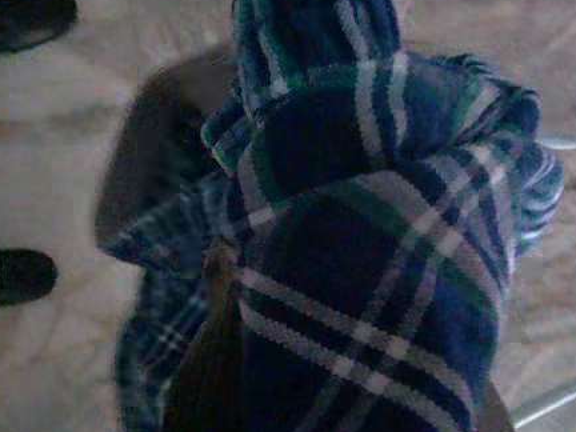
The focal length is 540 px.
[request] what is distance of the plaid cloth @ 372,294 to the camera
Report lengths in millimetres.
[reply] Around 58 mm
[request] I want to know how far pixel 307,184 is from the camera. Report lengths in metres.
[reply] Around 0.067 m
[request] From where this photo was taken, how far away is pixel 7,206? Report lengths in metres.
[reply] Around 0.646 m
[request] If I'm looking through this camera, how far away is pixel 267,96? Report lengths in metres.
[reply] Around 0.074 m
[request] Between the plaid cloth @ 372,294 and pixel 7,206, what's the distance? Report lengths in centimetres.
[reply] Around 68.6 cm
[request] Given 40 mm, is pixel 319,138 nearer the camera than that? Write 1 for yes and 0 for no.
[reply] 0
